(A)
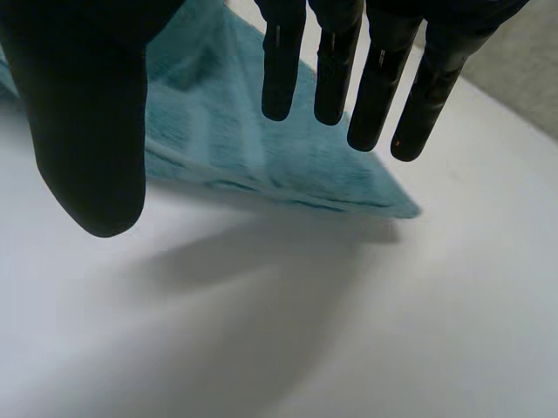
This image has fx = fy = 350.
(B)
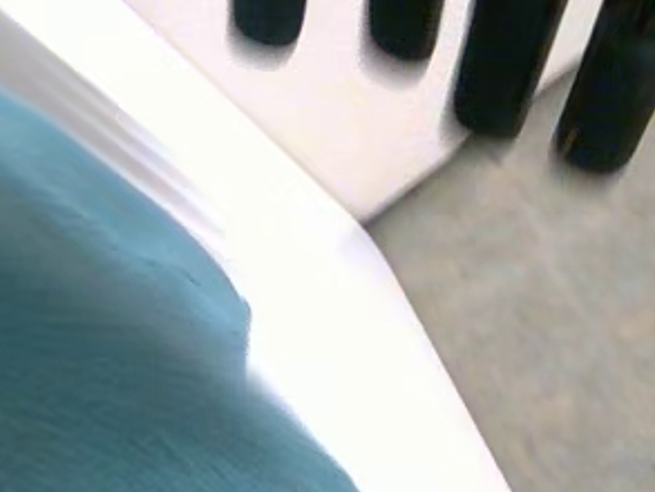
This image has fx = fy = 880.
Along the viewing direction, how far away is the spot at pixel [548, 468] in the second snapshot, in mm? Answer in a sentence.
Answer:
In camera coordinates, the spot at pixel [548, 468] in the second snapshot has a depth of 668 mm.
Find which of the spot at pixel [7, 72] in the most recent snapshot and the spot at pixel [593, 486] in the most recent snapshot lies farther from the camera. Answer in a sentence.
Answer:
When the spot at pixel [7, 72] in the most recent snapshot and the spot at pixel [593, 486] in the most recent snapshot are compared by camera distance, the farther is the spot at pixel [593, 486] in the most recent snapshot.
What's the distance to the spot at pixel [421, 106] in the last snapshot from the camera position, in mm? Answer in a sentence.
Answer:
The range from the camera to the spot at pixel [421, 106] in the last snapshot is 801 mm.
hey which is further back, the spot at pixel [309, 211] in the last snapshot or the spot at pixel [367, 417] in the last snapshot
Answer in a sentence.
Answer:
Between the spot at pixel [309, 211] in the last snapshot and the spot at pixel [367, 417] in the last snapshot, the more distant from the lens is the spot at pixel [309, 211] in the last snapshot.
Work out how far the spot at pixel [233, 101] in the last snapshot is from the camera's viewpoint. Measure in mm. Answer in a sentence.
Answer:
From where the picture was taken, the spot at pixel [233, 101] in the last snapshot is about 725 mm away.
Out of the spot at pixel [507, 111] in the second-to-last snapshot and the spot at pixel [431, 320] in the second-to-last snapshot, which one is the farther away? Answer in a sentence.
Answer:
Seen from the camera, of the spot at pixel [507, 111] in the second-to-last snapshot and the spot at pixel [431, 320] in the second-to-last snapshot the further one is the spot at pixel [507, 111] in the second-to-last snapshot.
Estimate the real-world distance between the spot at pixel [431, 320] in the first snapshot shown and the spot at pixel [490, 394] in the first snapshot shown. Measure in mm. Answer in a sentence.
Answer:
The real-world distance between the spot at pixel [431, 320] in the first snapshot shown and the spot at pixel [490, 394] in the first snapshot shown is approximately 41 mm.
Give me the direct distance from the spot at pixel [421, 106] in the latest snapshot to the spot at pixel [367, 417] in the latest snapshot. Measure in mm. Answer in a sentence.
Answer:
As the crow flies, the spot at pixel [421, 106] in the latest snapshot to the spot at pixel [367, 417] in the latest snapshot is 378 mm.
